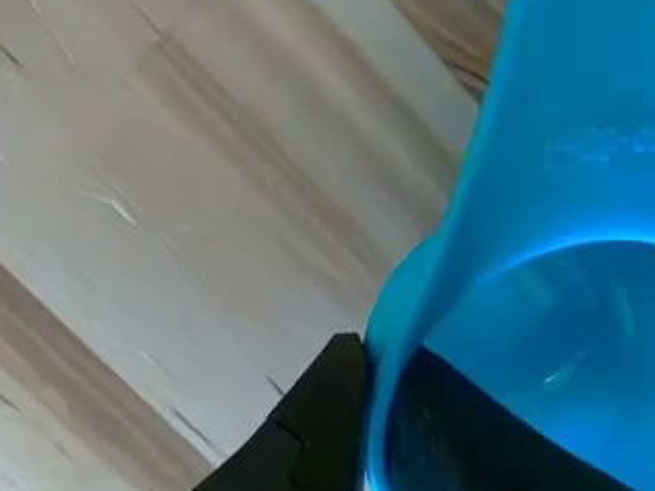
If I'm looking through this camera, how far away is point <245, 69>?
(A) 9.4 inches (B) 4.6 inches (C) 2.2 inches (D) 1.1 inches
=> (B)
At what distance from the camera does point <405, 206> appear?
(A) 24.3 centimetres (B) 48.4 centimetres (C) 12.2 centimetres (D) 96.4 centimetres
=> (C)
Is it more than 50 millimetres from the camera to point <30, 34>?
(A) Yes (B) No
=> (A)
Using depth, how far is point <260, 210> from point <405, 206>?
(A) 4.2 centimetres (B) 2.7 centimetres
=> (B)
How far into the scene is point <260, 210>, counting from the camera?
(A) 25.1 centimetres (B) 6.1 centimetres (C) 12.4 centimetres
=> (C)
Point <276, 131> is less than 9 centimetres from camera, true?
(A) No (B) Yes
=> (A)
